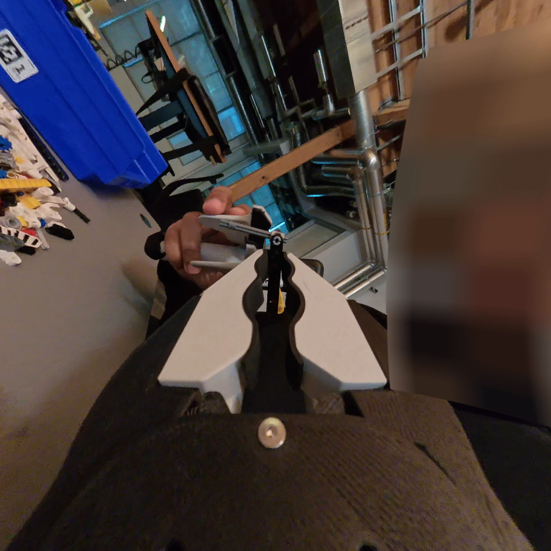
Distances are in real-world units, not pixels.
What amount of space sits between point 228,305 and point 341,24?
297.7cm

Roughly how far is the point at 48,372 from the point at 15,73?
0.357 metres

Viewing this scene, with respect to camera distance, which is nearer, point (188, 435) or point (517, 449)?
point (188, 435)

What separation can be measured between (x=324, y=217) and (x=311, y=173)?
802 mm

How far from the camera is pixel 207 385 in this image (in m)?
0.064

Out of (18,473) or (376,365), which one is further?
(18,473)

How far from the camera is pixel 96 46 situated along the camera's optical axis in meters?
3.174

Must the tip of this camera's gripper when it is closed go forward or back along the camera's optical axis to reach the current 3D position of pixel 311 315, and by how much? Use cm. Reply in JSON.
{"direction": "back", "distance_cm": 6.6}

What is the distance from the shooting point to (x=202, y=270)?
256 millimetres

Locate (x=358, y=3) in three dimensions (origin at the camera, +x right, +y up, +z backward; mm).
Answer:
(715, 2337, -1983)

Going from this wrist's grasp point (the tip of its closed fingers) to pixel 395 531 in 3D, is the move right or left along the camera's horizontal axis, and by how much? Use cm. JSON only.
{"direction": "right", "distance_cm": 2.0}

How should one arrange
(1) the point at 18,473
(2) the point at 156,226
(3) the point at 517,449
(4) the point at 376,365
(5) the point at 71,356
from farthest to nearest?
(2) the point at 156,226, (3) the point at 517,449, (5) the point at 71,356, (1) the point at 18,473, (4) the point at 376,365

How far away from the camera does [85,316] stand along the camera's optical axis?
0.193 meters

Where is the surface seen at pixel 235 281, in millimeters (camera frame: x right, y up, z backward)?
(-18, -3, -105)

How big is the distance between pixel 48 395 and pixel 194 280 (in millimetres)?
163

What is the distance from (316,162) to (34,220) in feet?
11.550

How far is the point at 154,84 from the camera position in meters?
1.604

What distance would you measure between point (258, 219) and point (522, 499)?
11.41 inches

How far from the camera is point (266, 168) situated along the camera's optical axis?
2.788m

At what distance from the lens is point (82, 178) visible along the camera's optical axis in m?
0.315

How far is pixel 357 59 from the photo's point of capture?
2.162 meters

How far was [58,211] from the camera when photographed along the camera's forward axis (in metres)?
0.238

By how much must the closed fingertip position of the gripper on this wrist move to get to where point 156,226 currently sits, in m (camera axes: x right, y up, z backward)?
(-0.285, 0.103, -0.401)

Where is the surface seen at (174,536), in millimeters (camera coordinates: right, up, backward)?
(-16, -42, -38)

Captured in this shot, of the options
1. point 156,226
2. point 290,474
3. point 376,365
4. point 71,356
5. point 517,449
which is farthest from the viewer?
point 156,226

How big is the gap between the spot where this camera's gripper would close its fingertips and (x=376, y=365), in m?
0.098

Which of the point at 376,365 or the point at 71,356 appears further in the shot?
the point at 71,356
